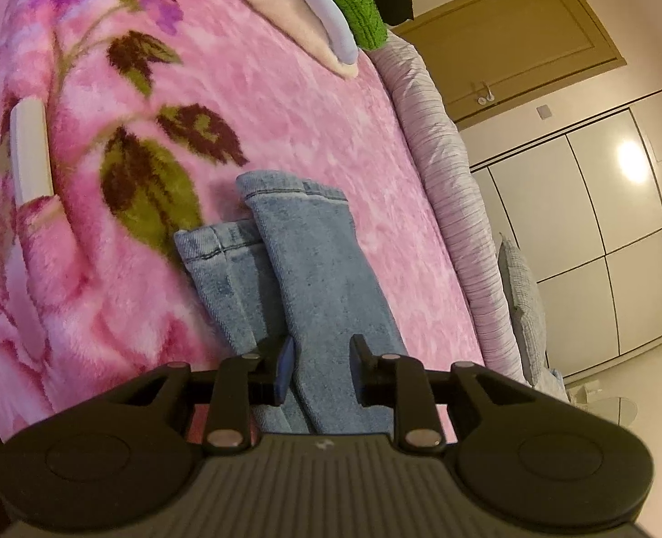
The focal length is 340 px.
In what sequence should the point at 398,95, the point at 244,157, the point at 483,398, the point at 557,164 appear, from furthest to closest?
the point at 557,164, the point at 398,95, the point at 244,157, the point at 483,398

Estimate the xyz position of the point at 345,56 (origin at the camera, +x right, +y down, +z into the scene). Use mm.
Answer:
(23, -323, 444)

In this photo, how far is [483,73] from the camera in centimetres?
165.1

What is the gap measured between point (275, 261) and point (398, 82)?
2.744 ft

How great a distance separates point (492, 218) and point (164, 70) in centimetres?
219.1

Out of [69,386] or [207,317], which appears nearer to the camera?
[69,386]

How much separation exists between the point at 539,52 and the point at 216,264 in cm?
225.1

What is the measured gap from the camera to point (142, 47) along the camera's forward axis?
0.460ft

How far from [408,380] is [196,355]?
9.3cm

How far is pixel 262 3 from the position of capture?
27.7cm

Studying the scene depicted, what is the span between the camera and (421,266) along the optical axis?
0.553m

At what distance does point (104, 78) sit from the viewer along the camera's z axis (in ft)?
0.388

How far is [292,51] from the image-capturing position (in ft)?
1.160

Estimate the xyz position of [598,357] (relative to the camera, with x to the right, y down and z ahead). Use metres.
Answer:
(1.835, 0.619, 1.733)

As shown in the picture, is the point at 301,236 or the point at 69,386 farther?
the point at 301,236

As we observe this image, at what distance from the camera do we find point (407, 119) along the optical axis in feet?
2.627

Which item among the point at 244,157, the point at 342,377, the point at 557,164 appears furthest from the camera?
the point at 557,164

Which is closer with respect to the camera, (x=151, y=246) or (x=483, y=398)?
(x=483, y=398)

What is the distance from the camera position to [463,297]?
80.3cm

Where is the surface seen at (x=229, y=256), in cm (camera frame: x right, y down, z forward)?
(-4.7, -0.6, 15.2)

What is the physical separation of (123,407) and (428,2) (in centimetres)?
231.7

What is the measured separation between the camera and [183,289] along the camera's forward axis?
138mm

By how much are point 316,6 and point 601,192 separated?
221.8 cm
